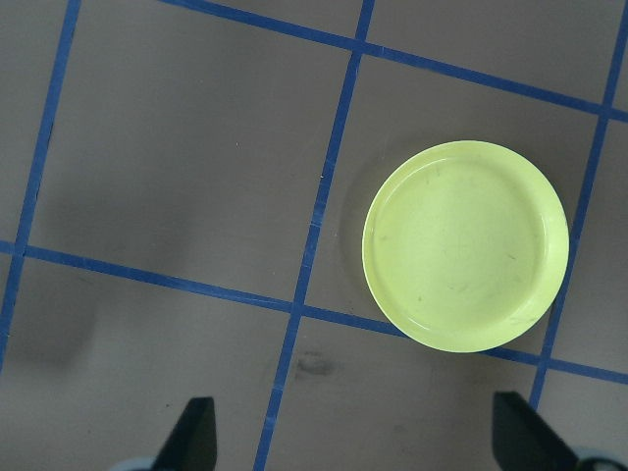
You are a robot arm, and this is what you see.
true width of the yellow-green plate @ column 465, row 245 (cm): 18
